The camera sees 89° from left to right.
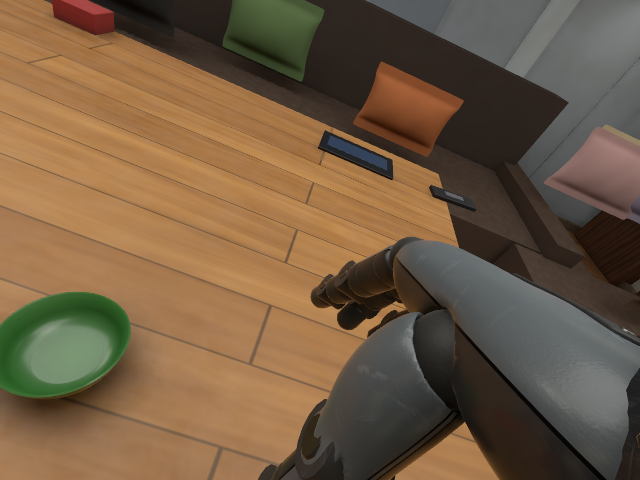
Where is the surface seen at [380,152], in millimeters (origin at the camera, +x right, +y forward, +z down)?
(185, 1006, -268)

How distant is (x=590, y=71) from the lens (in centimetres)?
257.5

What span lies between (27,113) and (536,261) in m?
2.065

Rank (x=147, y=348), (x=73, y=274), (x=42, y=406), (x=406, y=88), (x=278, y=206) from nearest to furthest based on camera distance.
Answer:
(x=42, y=406) → (x=147, y=348) → (x=73, y=274) → (x=278, y=206) → (x=406, y=88)

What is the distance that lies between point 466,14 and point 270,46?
1569mm

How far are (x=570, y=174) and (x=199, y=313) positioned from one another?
88.56 inches

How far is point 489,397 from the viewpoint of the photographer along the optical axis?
2.40 inches

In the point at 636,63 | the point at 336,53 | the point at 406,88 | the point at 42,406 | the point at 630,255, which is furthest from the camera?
the point at 630,255

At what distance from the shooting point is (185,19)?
7.580 ft

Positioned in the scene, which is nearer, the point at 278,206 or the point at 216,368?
the point at 216,368

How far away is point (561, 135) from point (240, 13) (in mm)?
2798

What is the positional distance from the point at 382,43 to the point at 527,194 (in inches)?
55.33

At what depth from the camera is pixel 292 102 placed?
212.3 cm

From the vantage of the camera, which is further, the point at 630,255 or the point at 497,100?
the point at 630,255

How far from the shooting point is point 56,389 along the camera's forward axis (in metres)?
0.297

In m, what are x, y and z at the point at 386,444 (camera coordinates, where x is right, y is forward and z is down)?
(0.017, 0.082, 0.051)

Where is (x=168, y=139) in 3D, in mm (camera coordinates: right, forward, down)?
(-302, 655, -200)

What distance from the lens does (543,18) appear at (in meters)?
2.411

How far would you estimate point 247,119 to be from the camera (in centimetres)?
84.2

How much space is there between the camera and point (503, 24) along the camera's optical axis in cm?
247.8

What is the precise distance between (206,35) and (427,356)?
2.847 metres

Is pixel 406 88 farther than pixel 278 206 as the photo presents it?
Yes

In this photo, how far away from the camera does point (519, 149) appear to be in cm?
250.8
